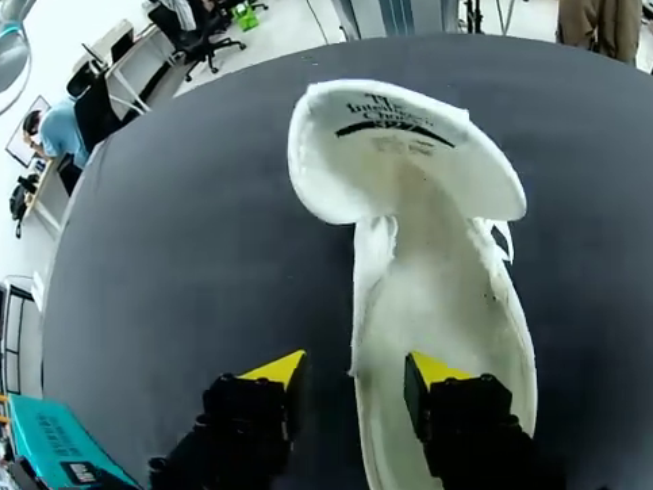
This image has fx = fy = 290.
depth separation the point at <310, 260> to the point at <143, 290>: 6.1cm
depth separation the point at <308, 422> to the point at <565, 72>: 4.1cm
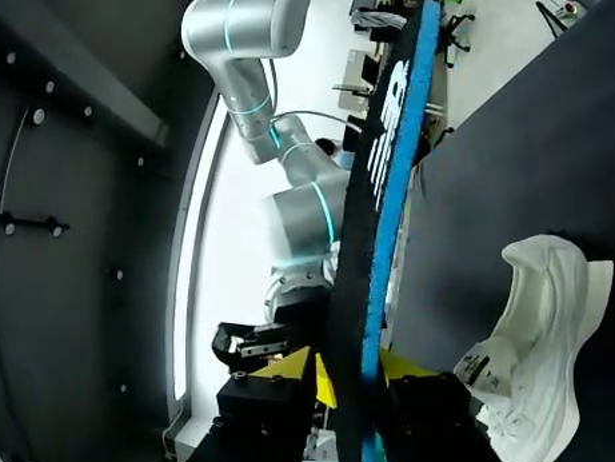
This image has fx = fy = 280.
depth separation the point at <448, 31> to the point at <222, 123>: 106.0cm
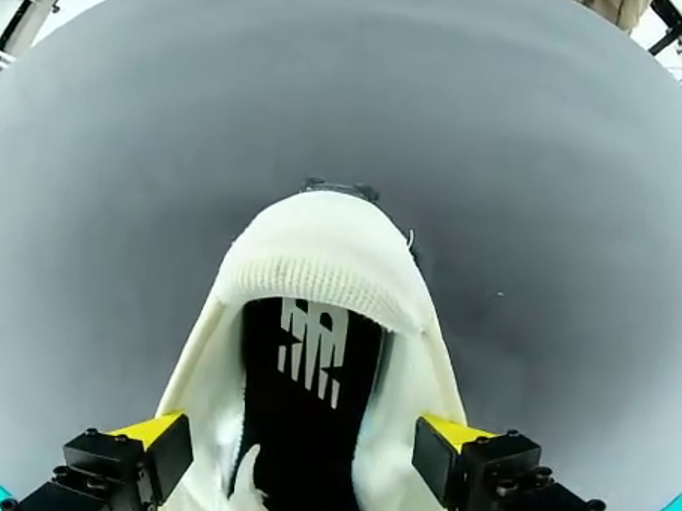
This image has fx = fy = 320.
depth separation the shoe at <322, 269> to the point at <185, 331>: 8.6cm
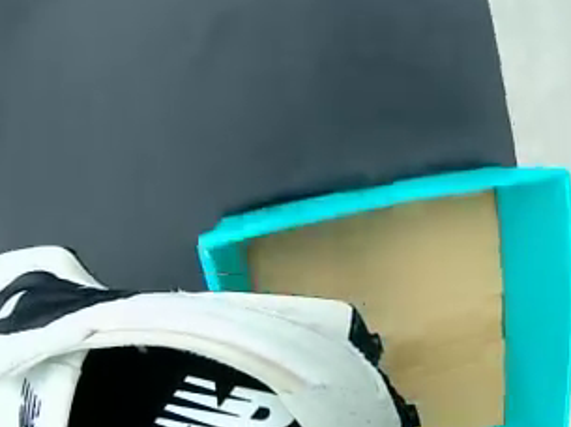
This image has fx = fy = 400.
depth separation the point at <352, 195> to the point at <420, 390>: 10.3cm
